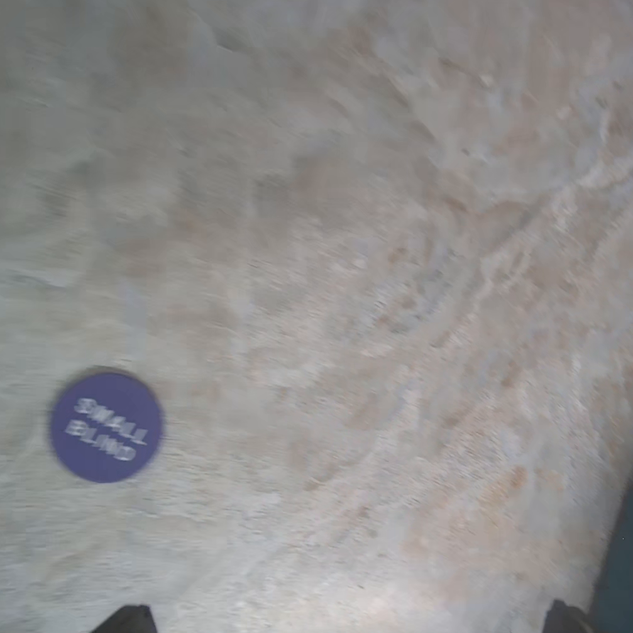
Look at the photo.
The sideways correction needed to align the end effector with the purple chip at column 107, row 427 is 11 centimeters left.
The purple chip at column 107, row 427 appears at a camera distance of 19 centimeters.
